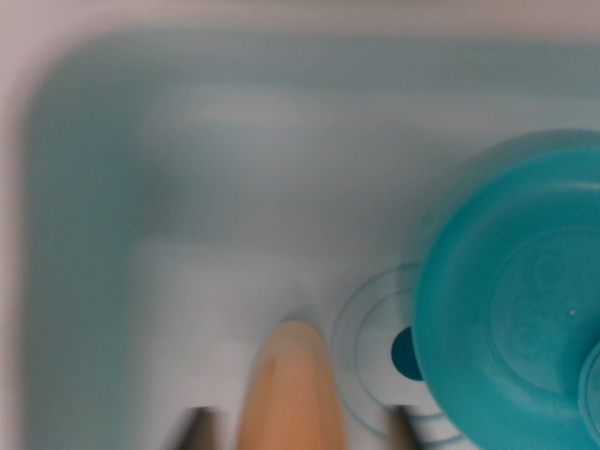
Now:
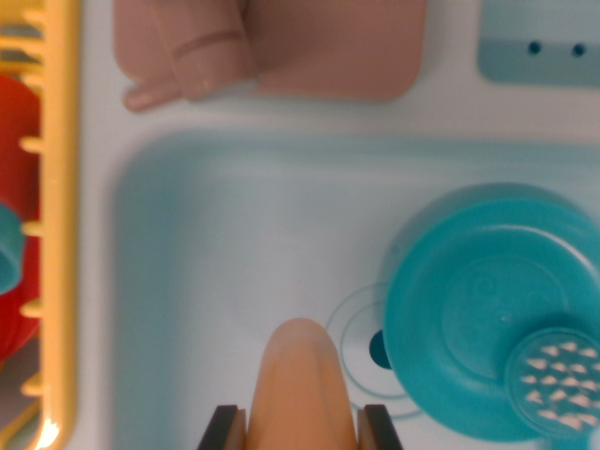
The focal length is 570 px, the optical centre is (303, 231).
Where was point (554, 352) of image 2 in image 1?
out of view
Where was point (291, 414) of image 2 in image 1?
out of view
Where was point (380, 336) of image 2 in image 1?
[407, 336]
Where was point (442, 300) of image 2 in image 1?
[490, 289]
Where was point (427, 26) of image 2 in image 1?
out of view
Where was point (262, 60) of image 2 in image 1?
out of view
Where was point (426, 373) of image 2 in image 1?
[469, 387]
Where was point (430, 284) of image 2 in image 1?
[475, 267]
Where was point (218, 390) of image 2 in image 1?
[193, 412]
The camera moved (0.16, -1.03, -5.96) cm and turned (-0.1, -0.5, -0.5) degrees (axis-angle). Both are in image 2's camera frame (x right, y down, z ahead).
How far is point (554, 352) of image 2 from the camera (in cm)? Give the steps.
Same point in image 1: out of view, so can't triangulate
Depth: about 21.6 cm
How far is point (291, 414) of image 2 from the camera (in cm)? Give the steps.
Same point in image 1: out of view, so can't triangulate
Depth: about 13.6 cm
